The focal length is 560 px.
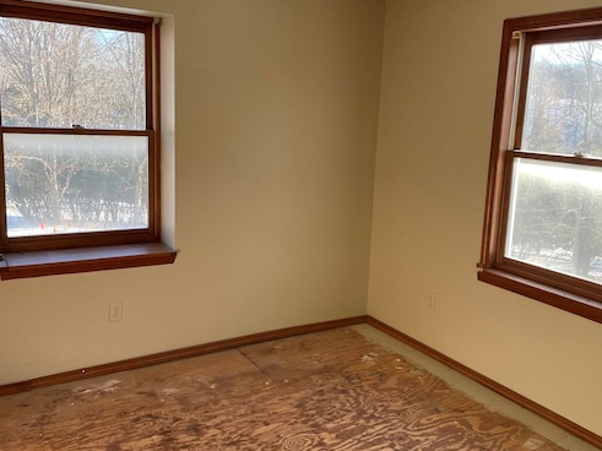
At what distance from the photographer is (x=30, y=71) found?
9.62ft

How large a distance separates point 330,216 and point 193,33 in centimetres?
148

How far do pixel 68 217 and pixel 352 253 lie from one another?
1881 mm

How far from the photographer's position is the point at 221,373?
3.28m

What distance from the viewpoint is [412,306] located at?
3.73m

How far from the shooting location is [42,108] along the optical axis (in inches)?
118

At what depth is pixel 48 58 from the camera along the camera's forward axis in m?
2.96

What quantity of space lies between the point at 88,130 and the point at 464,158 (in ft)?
6.96

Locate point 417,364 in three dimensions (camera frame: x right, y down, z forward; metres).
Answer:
(0.73, 0.87, 3.49)

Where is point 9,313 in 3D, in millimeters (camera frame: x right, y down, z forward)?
(-1491, 448, 2935)

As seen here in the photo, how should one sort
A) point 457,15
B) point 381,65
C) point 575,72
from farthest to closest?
point 381,65, point 457,15, point 575,72

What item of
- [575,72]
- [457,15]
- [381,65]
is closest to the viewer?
[575,72]

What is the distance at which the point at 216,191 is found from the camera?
11.1 feet

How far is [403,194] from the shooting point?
146 inches

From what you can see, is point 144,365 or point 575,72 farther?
point 144,365

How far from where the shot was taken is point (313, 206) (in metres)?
3.78

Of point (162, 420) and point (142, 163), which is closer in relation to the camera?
point (162, 420)

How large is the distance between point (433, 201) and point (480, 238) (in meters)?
0.43

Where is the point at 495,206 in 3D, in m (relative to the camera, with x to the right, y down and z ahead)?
(1.09, -0.11, 3.10)

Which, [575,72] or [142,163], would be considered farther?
[142,163]

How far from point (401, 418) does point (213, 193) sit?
1.65 metres

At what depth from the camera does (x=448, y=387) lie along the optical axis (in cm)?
320

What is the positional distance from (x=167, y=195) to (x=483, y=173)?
72.3 inches
